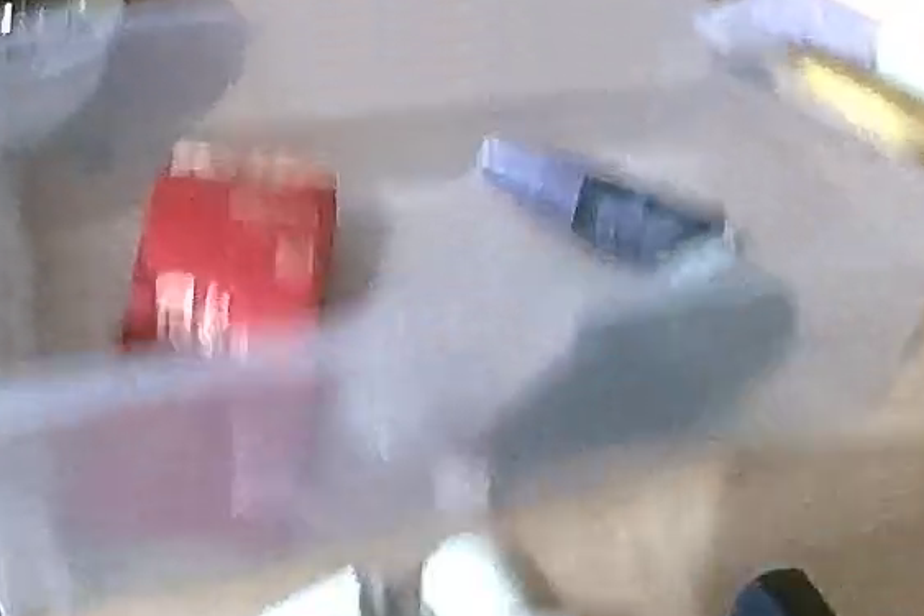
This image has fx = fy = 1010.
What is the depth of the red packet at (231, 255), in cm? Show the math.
Physical size ~ 5.6 cm
Opposite edges: (139, 243), (332, 270)
Apparent size = sqrt((332 - 139)**2 + (270 - 243)**2) = 195 px
Distance = focal length * physical size / apparent size = 1010 * 5.6 / 195 = 29.0 cm
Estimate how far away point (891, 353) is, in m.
0.26
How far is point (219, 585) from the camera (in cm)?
22.7
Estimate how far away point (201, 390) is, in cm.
17.8
